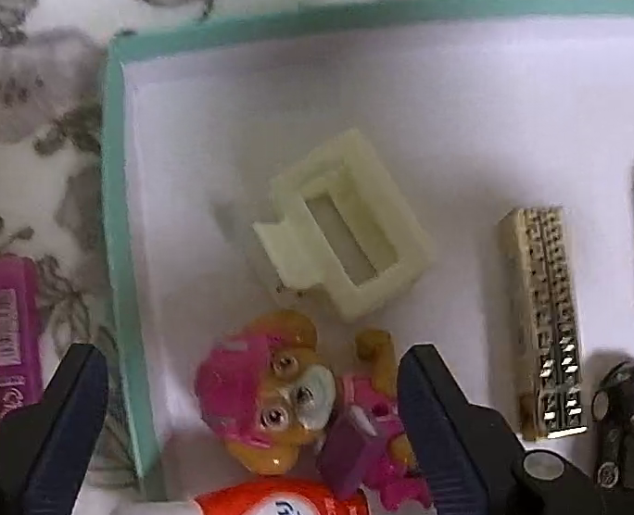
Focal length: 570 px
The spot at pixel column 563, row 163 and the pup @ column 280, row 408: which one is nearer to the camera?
The pup @ column 280, row 408.
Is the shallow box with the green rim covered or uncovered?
The box is uncovered, with its contents exposed to view.
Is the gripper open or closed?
Open
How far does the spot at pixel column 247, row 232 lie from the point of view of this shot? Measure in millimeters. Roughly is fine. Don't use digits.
One hundred ninety-five millimetres.
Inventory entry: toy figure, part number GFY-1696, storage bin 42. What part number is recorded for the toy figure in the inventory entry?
The recorded part number is GFY-1696.
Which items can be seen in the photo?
Toy dog, pale plastic frame, metallic connector-like block, orange-red and white item, pink labelled item, dark object, shallow box, floral cloth, gripper fingers
